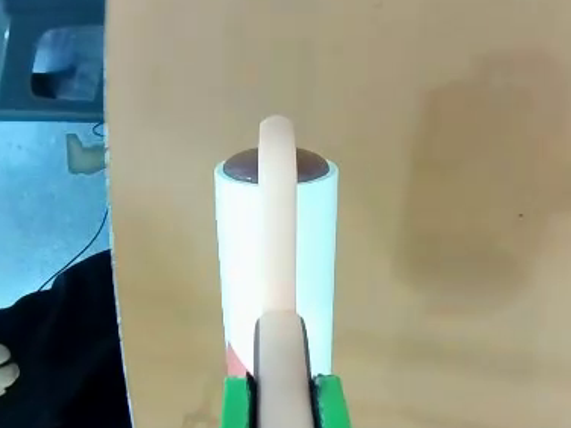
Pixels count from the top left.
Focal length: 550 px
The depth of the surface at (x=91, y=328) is 26.4 inches.
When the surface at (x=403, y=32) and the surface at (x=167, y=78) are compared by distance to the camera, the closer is the surface at (x=403, y=32).
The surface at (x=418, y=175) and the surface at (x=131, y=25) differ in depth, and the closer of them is the surface at (x=418, y=175).
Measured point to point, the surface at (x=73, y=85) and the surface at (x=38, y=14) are 8.1 inches apart.
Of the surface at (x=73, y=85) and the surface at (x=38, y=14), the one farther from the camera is the surface at (x=73, y=85).
